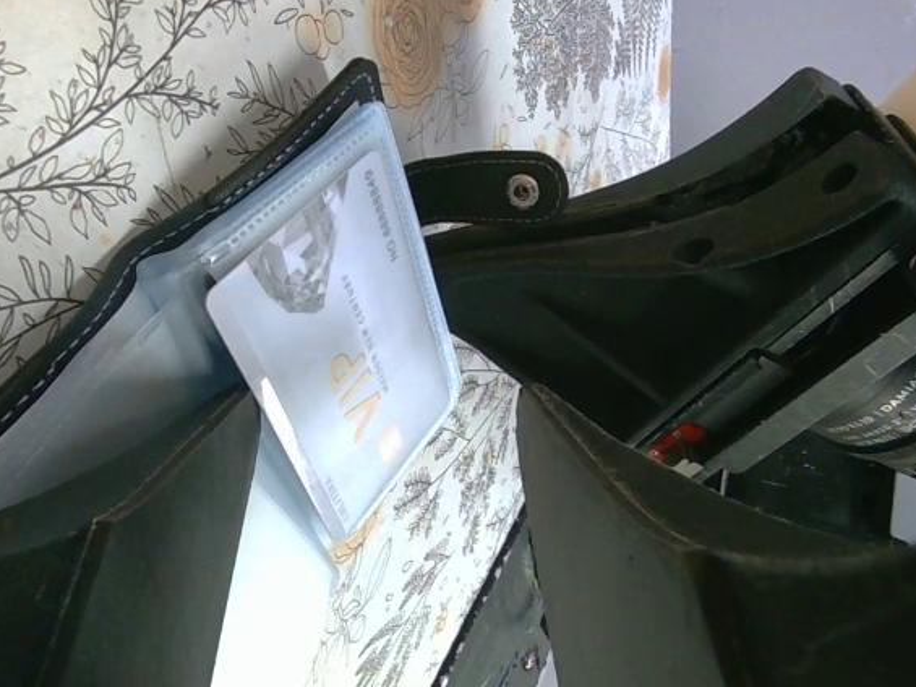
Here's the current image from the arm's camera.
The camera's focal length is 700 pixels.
the pale grey credit card at pixel (331, 329) horizontal side vs hand: left
